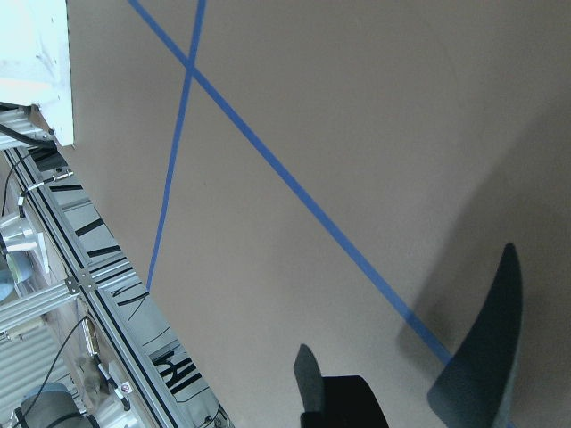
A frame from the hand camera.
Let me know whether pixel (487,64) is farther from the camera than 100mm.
yes

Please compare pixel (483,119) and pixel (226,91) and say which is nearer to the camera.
Between pixel (483,119) and pixel (226,91), the one that comes first in depth is pixel (483,119).

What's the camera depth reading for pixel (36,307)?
From the lens, pixel (36,307) is about 1183mm away.

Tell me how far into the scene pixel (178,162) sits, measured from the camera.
Pixel (178,162) has a depth from the camera of 442mm.

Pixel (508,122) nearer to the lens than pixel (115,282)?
yes

